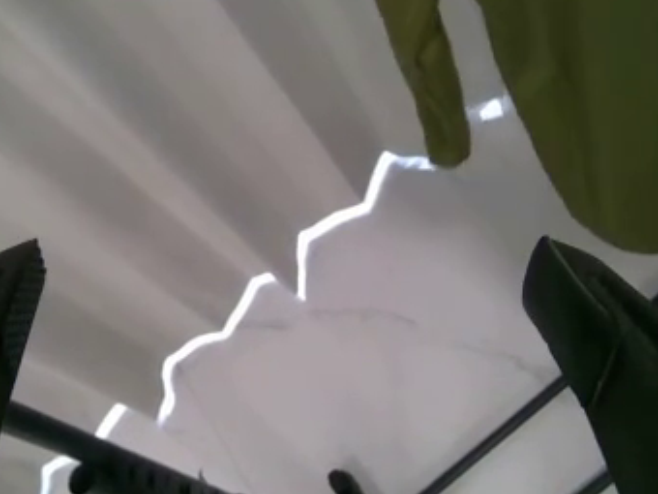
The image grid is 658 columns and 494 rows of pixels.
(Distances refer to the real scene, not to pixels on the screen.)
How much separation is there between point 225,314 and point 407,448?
1.603 ft

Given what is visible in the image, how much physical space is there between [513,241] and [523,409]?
1.039 ft

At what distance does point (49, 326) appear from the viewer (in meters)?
1.081

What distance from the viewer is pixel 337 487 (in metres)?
1.075

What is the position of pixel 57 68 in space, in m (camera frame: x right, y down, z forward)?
(-0.388, -0.256, 0.865)

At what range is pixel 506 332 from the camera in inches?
44.78

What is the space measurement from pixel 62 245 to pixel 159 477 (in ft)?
2.165

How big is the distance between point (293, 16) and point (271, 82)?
0.111 m

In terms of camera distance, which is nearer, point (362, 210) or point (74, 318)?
point (74, 318)

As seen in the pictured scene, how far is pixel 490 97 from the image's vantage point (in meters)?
1.372

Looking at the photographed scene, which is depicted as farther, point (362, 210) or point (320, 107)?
point (362, 210)

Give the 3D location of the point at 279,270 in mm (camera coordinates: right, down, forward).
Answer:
(-110, 51, 1363)

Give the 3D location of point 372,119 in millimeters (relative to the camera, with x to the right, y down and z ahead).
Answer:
(81, -253, 1297)

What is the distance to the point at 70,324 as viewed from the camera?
1121mm

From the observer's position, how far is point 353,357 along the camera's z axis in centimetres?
122.2

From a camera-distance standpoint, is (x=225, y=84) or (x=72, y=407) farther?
(x=72, y=407)

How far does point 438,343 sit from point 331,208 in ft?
1.228

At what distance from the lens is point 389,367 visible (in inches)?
46.63

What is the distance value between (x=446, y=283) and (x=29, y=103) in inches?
31.12

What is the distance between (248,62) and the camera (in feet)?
3.426

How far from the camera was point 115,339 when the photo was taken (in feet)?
3.987
